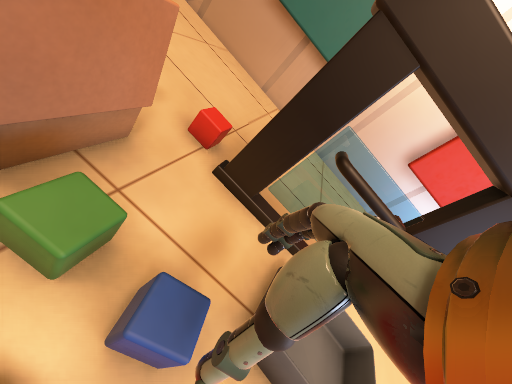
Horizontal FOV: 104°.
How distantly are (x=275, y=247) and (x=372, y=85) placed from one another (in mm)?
204

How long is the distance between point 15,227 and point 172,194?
0.146 metres

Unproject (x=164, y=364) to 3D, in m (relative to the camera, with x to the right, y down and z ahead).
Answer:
(-0.065, 0.123, 0.142)

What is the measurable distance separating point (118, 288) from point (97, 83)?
0.550 feet

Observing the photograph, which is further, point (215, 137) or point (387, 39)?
point (215, 137)

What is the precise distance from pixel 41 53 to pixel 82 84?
0.031 m

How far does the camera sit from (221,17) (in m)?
0.819

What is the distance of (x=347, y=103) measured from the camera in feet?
0.764

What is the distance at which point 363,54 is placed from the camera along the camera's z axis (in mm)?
209

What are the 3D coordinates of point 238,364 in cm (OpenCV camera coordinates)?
(-0.7, 7.3, 8.4)

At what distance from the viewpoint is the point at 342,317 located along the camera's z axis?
0.296 m

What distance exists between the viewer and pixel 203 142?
13.80 inches

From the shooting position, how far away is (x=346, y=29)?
69.0 cm

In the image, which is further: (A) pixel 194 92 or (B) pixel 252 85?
(B) pixel 252 85

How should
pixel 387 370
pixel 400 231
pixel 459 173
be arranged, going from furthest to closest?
pixel 459 173 → pixel 387 370 → pixel 400 231

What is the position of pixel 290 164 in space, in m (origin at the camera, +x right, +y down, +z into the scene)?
(0.050, -0.040, 0.289)

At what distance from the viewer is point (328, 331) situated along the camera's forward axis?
0.314 metres

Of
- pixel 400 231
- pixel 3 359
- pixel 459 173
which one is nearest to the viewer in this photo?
pixel 400 231

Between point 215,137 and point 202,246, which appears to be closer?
point 202,246

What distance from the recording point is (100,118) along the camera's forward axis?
195 millimetres

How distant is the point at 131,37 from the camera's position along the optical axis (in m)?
0.154

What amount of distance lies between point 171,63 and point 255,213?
0.389 m

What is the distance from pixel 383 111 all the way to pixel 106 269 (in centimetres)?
97.7
